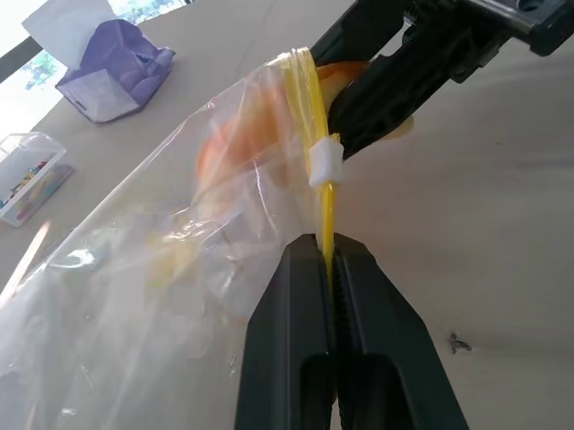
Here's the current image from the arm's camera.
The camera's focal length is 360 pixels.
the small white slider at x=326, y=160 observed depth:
10.1 cm
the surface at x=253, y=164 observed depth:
13.9 cm
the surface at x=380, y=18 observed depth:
13.9 cm
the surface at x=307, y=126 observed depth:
11.6 cm
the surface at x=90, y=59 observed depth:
39.1 cm
